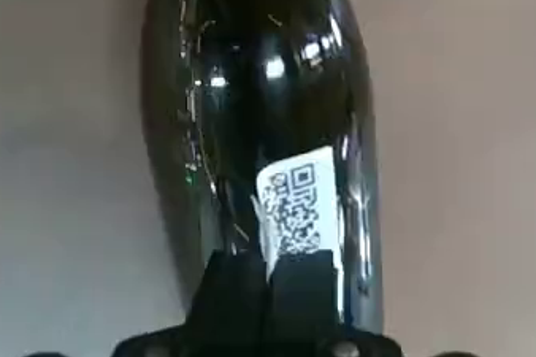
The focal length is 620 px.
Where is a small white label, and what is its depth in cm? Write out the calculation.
Pixel: (297, 207)
Edges: (257, 213), (336, 205)
Apparent span = sqrt((336 - 257)**2 + (213 - 205)**2) = 79 px
Physical span ~ 2.7 cm
Distance from the camera = focal length * physical span / apparent span = 620 * 2.7 / 79 = 21.2 cm
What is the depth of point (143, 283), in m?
0.294
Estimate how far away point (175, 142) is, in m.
0.205
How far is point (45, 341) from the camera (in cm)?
28.8
